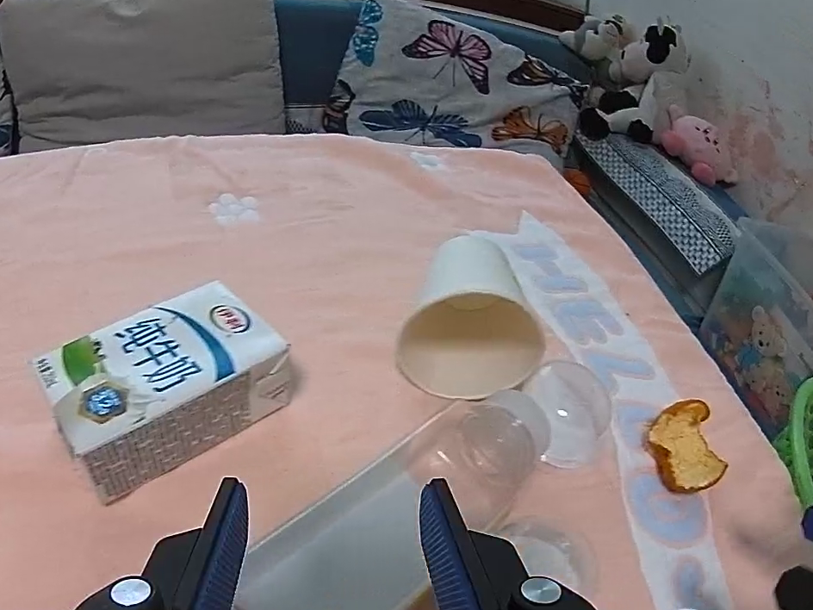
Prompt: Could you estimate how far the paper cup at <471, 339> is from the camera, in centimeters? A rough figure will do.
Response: Close to 26 cm.

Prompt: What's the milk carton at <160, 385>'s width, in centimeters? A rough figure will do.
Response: 7 cm

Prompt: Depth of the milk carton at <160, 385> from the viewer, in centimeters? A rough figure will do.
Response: I'd say 22 cm.

